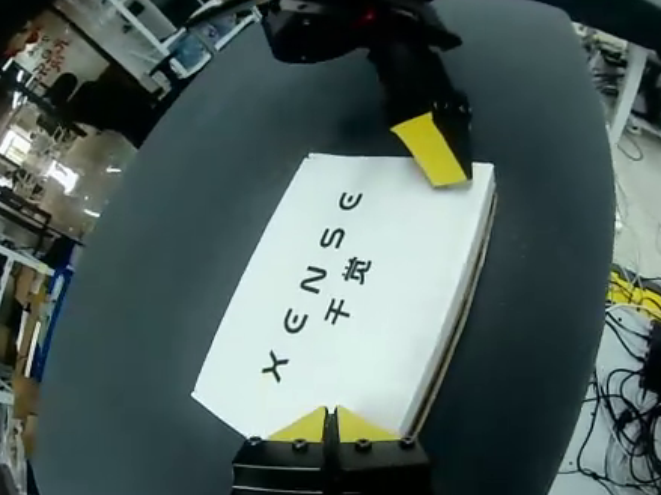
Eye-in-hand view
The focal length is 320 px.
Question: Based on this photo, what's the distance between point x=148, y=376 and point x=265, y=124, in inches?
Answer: The vector from point x=148, y=376 to point x=265, y=124 has a length of 12.7 inches.

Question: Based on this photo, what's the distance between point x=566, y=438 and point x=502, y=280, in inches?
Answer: The vector from point x=566, y=438 to point x=502, y=280 has a length of 4.5 inches.

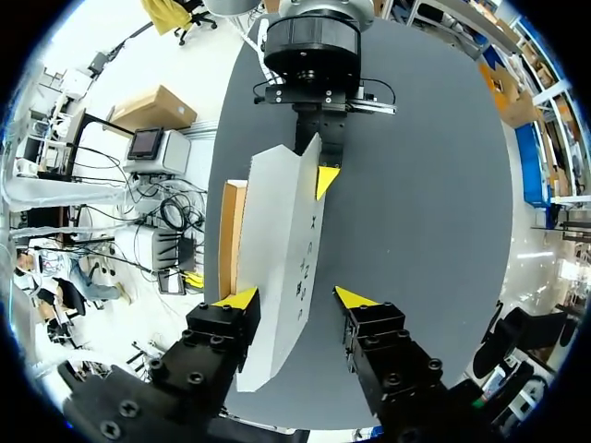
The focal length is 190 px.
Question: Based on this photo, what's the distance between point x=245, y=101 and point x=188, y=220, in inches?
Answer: The vector from point x=245, y=101 to point x=188, y=220 has a length of 35.1 inches.

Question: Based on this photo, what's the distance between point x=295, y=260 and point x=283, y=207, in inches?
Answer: The vector from point x=295, y=260 to point x=283, y=207 has a length of 2.3 inches.

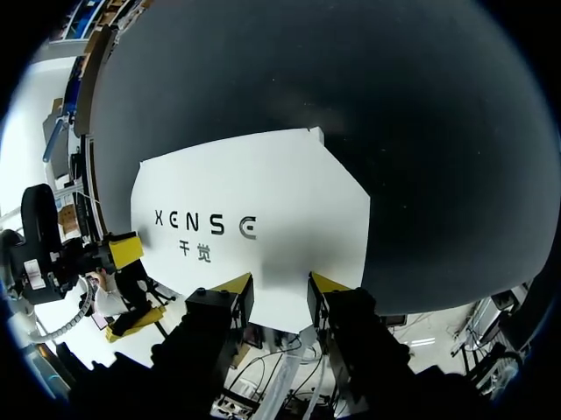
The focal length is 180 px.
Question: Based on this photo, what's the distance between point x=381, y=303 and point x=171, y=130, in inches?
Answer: The vector from point x=381, y=303 to point x=171, y=130 has a length of 12.5 inches.

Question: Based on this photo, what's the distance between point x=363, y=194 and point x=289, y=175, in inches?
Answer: The vector from point x=363, y=194 to point x=289, y=175 has a length of 1.9 inches.

